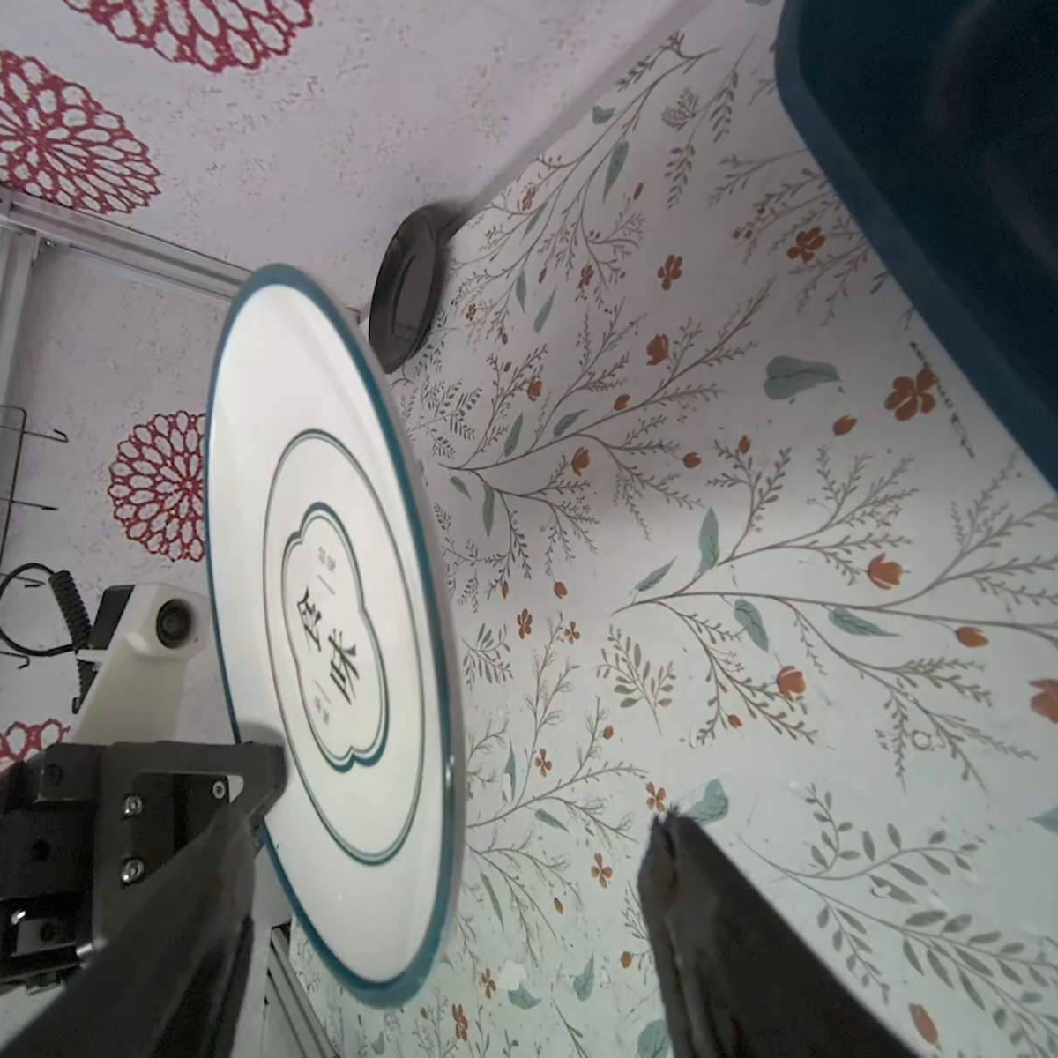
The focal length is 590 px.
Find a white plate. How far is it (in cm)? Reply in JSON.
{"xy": [324, 592], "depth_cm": 16.9}
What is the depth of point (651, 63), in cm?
35.1
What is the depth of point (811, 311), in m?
0.250
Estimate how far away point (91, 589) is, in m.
0.655
